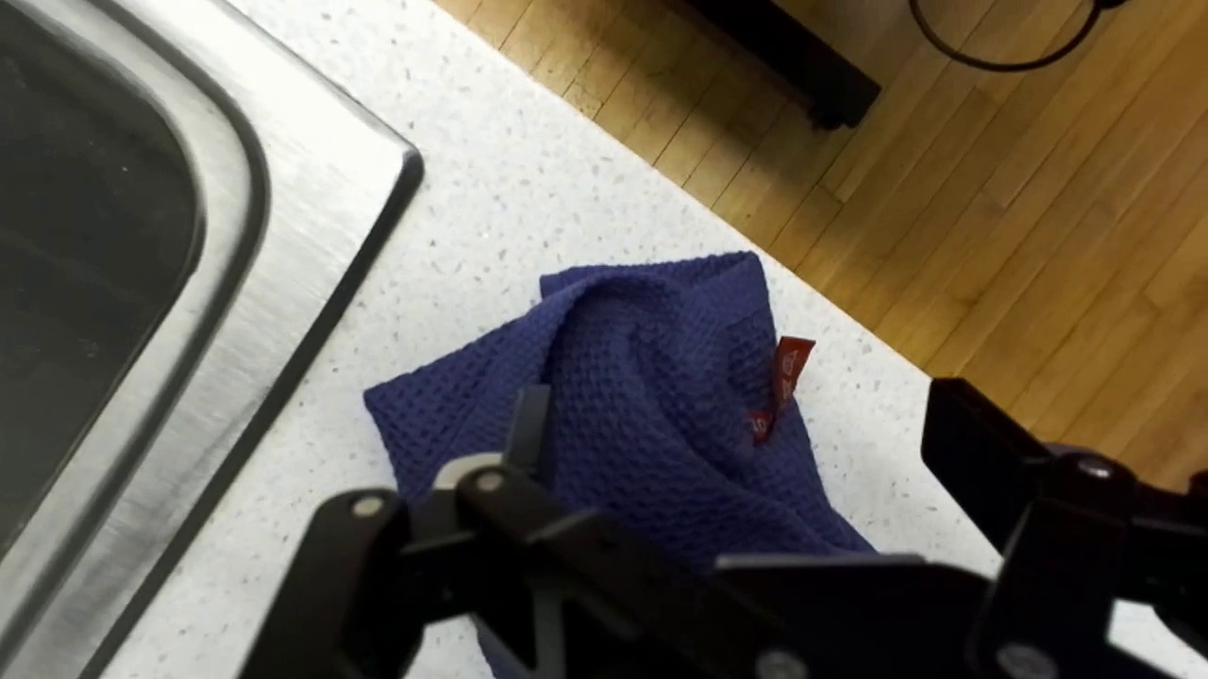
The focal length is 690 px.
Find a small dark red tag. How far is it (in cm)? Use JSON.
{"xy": [795, 347], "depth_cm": 22.6}
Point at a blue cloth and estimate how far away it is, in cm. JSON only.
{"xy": [644, 340], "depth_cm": 21.4}
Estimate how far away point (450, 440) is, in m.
0.203
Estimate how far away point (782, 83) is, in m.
1.094
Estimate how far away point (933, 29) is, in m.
1.102
